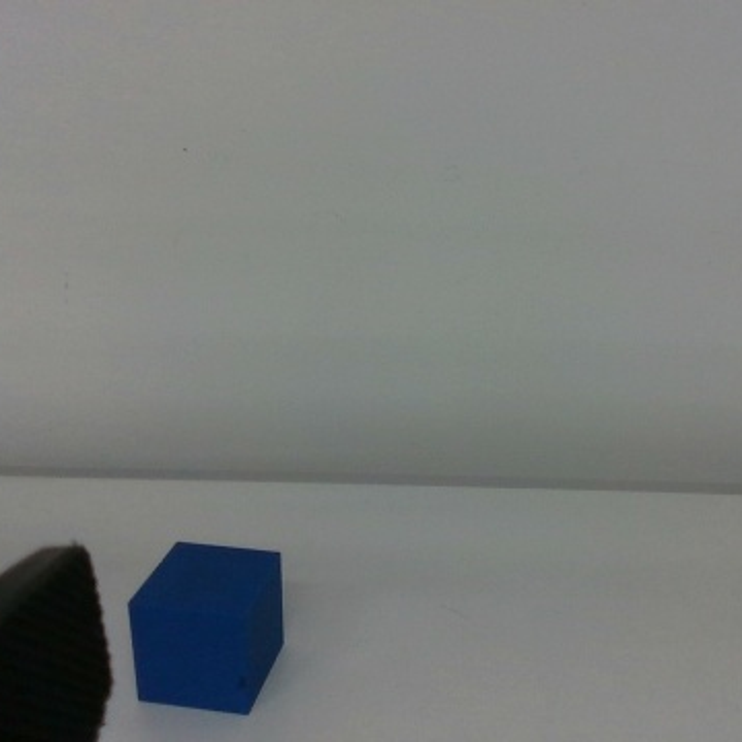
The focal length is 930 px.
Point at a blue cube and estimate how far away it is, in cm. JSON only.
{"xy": [209, 600], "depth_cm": 40.7}
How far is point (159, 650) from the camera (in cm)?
40.5
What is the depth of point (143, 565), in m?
0.513
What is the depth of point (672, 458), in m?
0.651
